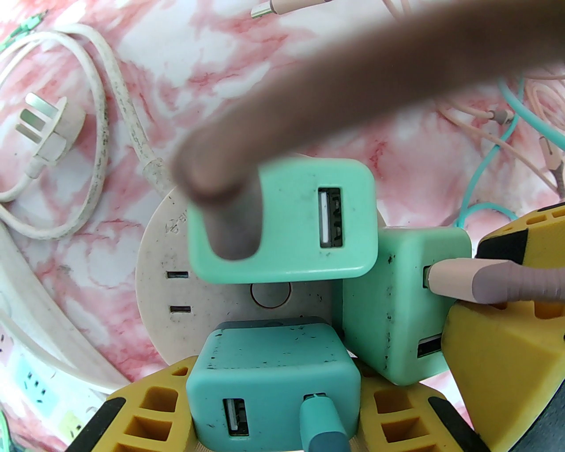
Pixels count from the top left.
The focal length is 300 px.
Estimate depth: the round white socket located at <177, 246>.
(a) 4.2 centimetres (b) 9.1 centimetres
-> (b) 9.1 centimetres
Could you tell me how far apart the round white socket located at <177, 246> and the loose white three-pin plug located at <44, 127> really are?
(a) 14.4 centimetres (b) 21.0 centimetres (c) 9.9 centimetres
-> (c) 9.9 centimetres
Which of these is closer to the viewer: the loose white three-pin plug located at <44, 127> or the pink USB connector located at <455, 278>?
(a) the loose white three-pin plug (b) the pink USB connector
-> (b) the pink USB connector
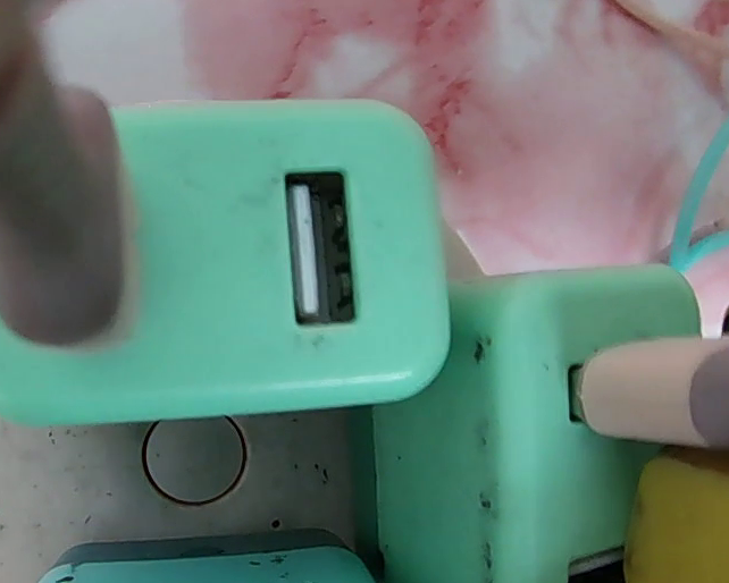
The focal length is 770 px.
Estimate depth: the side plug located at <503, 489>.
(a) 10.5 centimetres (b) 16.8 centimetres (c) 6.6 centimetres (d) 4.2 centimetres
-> (c) 6.6 centimetres
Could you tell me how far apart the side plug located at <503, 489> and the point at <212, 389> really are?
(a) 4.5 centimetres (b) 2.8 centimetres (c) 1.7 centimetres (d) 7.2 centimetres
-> (b) 2.8 centimetres
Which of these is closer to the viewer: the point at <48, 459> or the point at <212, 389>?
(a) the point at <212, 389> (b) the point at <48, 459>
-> (a) the point at <212, 389>
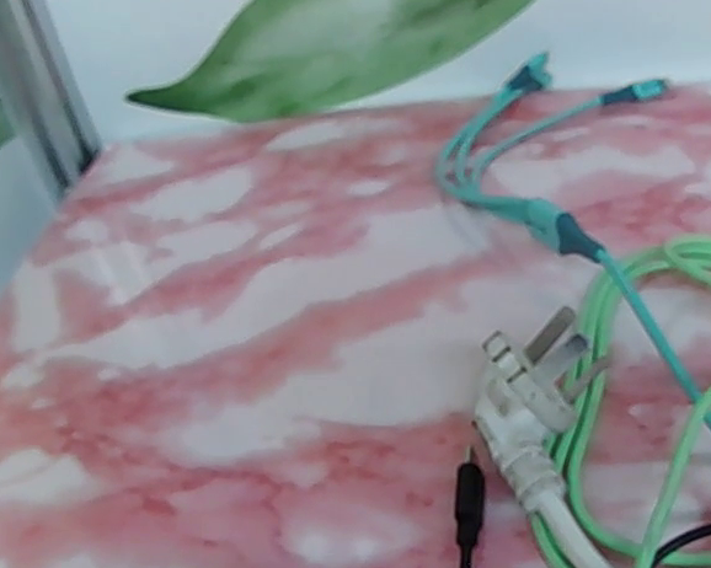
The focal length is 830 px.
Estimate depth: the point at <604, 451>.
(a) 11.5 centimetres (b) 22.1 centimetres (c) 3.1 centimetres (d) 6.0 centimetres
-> (b) 22.1 centimetres
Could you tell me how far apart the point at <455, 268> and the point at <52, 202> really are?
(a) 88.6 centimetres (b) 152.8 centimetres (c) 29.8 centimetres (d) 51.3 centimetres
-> (c) 29.8 centimetres
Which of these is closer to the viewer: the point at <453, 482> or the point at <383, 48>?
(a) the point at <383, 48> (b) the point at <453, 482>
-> (b) the point at <453, 482>
